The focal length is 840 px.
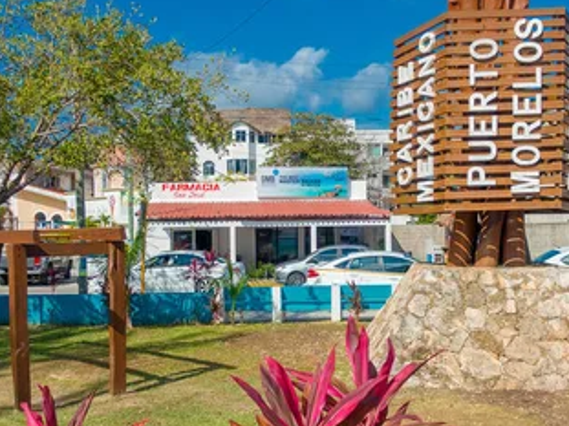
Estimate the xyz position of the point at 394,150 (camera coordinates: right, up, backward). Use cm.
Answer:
(147, 83, -1124)

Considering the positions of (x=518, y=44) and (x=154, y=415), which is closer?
(x=154, y=415)

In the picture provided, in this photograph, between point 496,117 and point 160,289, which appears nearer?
point 496,117

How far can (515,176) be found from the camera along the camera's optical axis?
33.1ft

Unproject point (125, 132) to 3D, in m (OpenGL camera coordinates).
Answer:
(-2.69, 1.36, -14.50)

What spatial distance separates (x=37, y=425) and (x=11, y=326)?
5.85 m

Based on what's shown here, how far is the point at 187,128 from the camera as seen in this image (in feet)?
48.6

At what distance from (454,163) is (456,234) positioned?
4.03 feet

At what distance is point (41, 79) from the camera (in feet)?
44.7

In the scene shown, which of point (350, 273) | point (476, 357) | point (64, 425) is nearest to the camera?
point (64, 425)

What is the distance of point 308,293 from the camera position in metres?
17.4

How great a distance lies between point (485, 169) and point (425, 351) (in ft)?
7.62

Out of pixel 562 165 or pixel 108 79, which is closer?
pixel 562 165

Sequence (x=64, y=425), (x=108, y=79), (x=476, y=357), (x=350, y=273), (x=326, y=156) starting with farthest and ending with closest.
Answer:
(x=326, y=156), (x=350, y=273), (x=108, y=79), (x=476, y=357), (x=64, y=425)

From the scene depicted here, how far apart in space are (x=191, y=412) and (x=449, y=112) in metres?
4.63

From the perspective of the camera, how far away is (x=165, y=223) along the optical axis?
33417mm

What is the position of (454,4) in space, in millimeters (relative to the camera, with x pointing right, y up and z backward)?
(2117, 2589, -10478)

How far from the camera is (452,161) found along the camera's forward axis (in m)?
10.1

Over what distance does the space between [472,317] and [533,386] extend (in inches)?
43.1

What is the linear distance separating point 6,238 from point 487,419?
17.7 ft

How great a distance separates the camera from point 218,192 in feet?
119

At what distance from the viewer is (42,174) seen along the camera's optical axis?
51.8 feet

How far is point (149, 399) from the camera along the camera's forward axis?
9.45m
